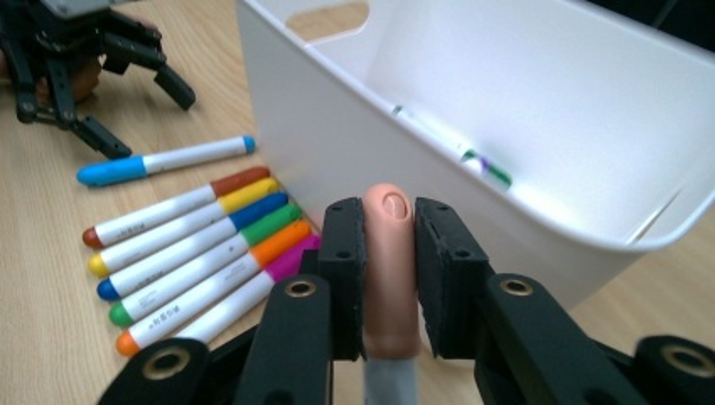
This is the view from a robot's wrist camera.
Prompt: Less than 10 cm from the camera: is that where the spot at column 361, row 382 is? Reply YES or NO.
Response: NO

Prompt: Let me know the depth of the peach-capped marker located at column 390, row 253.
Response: 9.3 cm

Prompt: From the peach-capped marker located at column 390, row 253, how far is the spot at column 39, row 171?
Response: 33.3 cm

